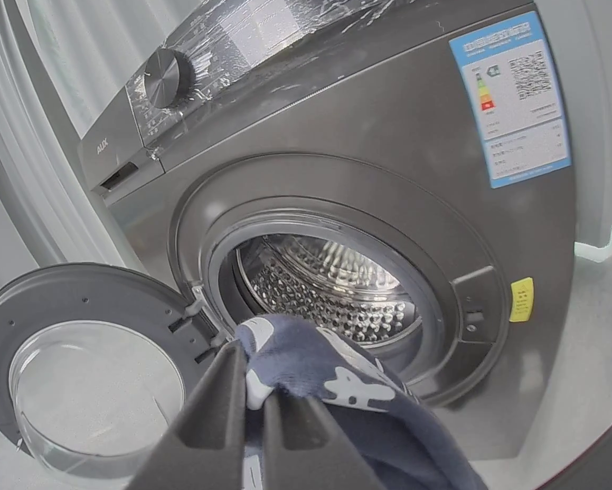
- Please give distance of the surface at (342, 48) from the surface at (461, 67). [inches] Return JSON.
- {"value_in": 3.3}
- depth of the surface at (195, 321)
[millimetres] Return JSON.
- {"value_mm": 428}
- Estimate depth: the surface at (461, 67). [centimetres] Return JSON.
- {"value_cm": 15.2}
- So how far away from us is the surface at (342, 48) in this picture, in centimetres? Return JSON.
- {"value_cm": 16.5}
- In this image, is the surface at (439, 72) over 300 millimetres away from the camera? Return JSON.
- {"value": false}
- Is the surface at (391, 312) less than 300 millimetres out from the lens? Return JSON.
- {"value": false}
